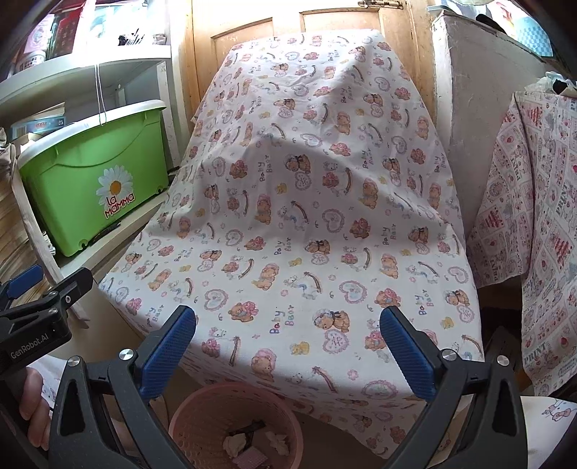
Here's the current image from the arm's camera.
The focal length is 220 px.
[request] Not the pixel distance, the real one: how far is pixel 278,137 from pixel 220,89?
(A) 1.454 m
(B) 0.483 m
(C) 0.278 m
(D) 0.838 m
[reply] C
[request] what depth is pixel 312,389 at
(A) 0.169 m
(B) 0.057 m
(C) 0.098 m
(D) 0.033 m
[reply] A
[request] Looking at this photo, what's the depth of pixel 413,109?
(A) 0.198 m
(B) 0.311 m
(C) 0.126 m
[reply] B
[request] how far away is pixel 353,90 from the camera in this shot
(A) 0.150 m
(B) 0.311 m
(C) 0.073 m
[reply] B
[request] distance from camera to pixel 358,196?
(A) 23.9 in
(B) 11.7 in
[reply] B
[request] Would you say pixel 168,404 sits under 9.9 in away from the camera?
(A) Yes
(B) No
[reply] B
